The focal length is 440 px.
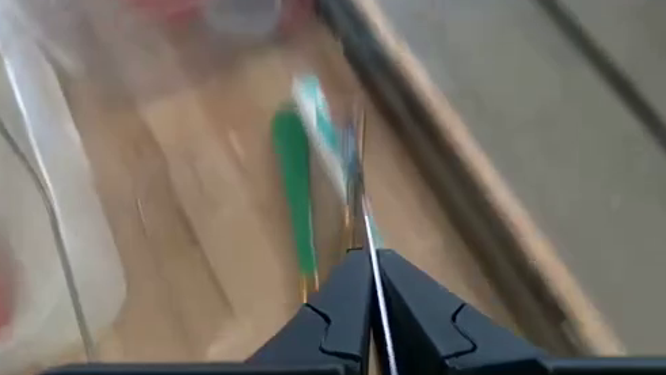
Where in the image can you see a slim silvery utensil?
(365, 227)

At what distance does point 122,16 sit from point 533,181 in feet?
3.609

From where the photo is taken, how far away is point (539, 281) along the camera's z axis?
0.224 meters

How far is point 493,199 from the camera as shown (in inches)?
9.44

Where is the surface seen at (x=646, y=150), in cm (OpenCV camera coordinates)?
(93.2, -11.1, 129.0)

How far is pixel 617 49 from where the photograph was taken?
1.436 metres

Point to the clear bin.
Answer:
(42, 227)

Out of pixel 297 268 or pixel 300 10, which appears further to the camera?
pixel 300 10

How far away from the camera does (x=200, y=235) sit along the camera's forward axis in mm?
238

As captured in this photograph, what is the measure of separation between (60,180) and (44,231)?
0.076m

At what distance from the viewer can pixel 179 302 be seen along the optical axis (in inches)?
8.84

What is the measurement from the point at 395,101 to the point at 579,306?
0.488 feet

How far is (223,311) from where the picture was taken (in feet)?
0.736

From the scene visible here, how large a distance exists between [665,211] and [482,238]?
1.292 m

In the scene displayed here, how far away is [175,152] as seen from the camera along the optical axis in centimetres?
25.6

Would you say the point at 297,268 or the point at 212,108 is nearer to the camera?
the point at 297,268

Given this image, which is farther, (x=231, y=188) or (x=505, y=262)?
(x=231, y=188)

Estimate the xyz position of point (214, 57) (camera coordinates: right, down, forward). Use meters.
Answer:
(-0.075, -0.082, 0.282)

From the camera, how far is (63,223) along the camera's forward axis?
0.525ft
